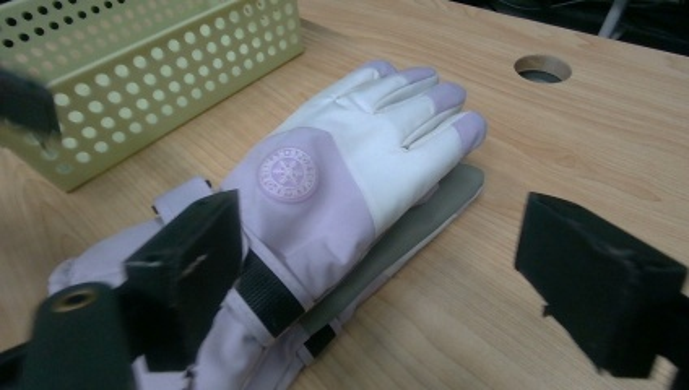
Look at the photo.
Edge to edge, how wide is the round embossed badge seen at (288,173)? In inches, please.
approx. 1 inch
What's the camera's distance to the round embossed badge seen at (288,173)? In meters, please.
approx. 0.17 meters
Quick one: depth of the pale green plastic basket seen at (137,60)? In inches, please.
approx. 11 inches
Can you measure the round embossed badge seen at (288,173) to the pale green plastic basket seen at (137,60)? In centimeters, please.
approx. 19 centimeters
